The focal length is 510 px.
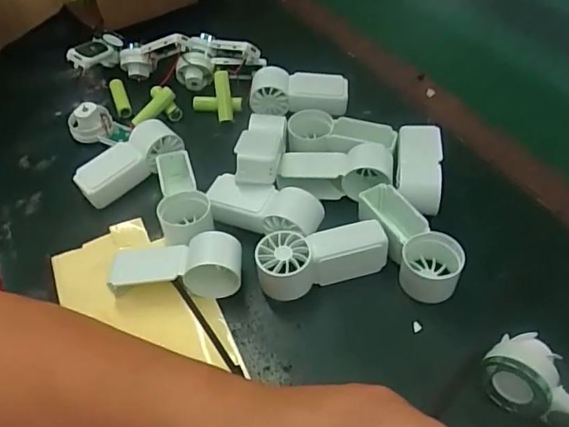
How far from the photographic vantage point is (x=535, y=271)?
402 mm

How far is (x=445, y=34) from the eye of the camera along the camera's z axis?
2.626 feet

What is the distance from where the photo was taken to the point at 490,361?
0.299 metres

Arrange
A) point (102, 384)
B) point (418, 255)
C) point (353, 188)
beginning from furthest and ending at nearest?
1. point (353, 188)
2. point (418, 255)
3. point (102, 384)

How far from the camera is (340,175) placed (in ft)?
1.340

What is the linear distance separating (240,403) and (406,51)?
709mm

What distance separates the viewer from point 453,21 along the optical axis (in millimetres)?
795

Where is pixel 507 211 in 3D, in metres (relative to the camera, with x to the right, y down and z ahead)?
(0.184, -0.002, 0.429)

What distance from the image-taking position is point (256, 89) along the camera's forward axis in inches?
19.04

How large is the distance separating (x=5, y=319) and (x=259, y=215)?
181mm

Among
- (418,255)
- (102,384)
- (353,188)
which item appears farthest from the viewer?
(353,188)

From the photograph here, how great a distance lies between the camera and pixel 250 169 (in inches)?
15.62

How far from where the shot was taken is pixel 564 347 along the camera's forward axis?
393 mm

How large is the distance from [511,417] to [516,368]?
3.4 cm

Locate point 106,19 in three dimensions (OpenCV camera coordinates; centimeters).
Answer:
(-21.9, -23.9, 62.5)

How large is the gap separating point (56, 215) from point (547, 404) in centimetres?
39.0

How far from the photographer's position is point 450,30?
797 mm

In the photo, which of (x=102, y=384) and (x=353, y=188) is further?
(x=353, y=188)

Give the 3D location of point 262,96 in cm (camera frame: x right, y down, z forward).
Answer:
(-2.1, -11.1, 48.4)

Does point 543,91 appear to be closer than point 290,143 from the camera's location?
No

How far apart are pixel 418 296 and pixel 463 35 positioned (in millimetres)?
582

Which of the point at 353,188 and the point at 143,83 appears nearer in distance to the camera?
the point at 353,188

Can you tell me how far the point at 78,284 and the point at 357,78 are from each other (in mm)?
349
